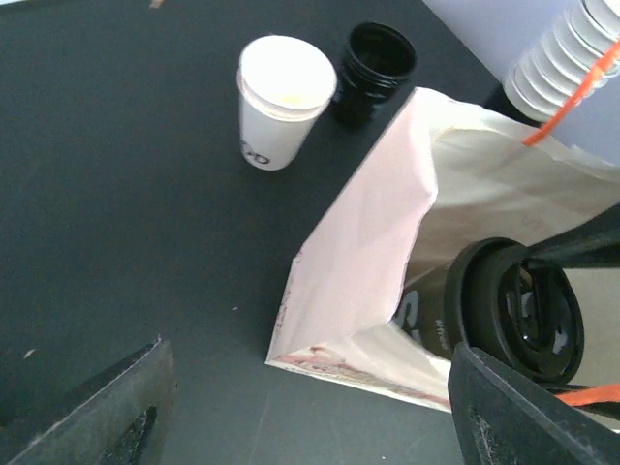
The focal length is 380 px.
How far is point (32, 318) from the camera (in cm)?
32.9
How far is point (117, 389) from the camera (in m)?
0.069
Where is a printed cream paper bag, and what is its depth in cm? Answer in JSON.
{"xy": [502, 188], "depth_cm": 23.4}
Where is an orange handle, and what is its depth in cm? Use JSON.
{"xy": [541, 135], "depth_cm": 19.4}
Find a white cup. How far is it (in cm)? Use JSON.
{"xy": [287, 79], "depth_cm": 34.8}
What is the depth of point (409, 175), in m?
0.169
